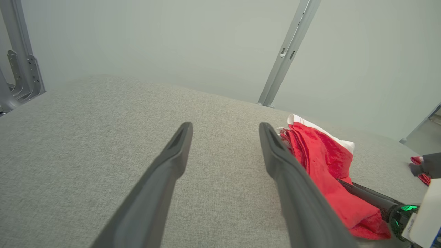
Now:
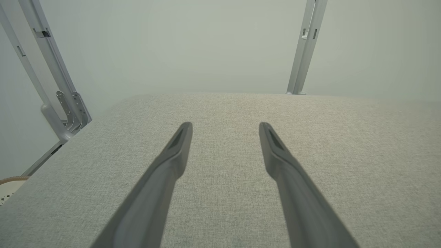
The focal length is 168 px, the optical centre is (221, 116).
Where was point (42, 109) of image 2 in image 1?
out of view
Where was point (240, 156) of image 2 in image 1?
[205, 155]
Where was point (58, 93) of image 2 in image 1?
[9, 52]
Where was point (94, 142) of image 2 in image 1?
[46, 115]
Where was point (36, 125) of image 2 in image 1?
out of view
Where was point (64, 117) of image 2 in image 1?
[12, 82]
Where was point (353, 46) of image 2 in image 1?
[320, 74]
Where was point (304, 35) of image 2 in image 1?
[283, 53]
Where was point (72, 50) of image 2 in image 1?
[38, 8]
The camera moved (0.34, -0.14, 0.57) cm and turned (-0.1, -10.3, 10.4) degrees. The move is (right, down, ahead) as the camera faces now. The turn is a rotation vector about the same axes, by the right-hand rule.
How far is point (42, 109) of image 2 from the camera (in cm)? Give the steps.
Same point in image 1: out of view, so can't triangulate
Depth ≈ 62.0 cm
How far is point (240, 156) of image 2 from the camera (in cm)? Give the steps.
Same point in image 1: (205, 155)
Lens distortion: small
With the camera's turn undone = (205, 155) rotated by (0.1, 10.3, -10.4) degrees = (242, 154)
Shift in x = 242 − 240 = 2 px, too small to triangulate
Depth ≈ 25.0 cm
